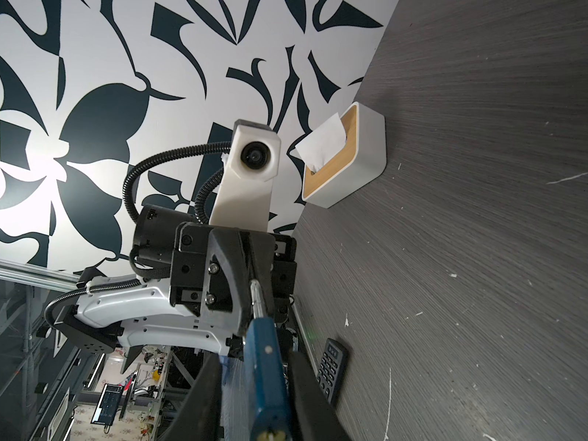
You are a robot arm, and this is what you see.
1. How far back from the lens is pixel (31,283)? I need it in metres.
0.591
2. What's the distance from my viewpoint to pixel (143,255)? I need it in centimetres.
22.7
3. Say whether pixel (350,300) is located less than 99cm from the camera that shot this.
yes
